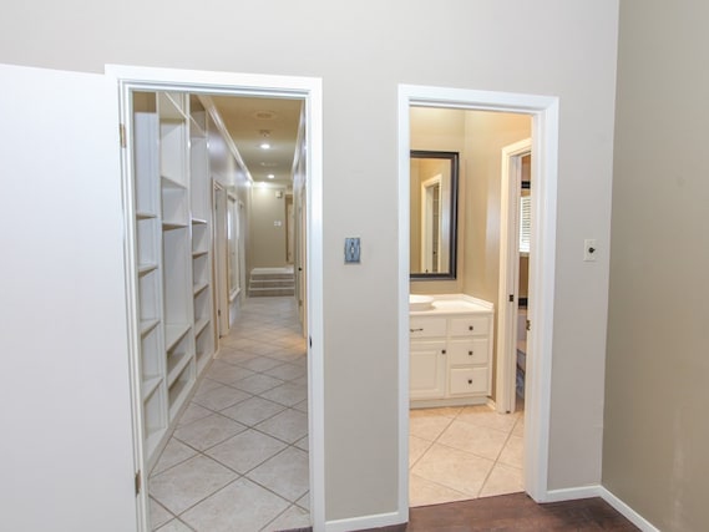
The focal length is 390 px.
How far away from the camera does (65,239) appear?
1.52 meters

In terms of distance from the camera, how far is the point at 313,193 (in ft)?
5.77

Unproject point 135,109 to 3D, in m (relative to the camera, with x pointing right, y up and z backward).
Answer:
(-1.45, 1.04, -2.61)

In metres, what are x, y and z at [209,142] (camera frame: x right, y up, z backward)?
(-1.60, 1.37, -4.38)

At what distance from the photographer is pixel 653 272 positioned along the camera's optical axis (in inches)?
71.4

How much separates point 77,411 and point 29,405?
0.54 feet

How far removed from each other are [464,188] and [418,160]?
48 centimetres

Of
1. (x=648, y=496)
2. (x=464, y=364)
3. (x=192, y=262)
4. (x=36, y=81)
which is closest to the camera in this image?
(x=36, y=81)

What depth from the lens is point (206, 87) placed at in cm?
164

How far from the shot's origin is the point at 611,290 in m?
2.04

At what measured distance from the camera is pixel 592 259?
2033 millimetres

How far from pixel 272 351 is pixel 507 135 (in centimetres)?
349

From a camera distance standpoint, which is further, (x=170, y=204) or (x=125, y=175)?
(x=170, y=204)

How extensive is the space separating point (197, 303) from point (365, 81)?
3291 millimetres

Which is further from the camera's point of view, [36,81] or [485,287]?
[485,287]

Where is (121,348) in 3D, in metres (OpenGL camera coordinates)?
(-0.95, -0.33, -1.60)

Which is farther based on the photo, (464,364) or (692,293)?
(464,364)

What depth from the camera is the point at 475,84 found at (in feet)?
6.08

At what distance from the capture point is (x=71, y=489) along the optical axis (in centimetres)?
158

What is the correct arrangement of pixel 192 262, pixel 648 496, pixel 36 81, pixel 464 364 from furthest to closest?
pixel 192 262, pixel 464 364, pixel 648 496, pixel 36 81

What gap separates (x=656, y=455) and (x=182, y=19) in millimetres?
2794

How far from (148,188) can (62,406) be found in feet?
5.19

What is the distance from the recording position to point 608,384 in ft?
6.80
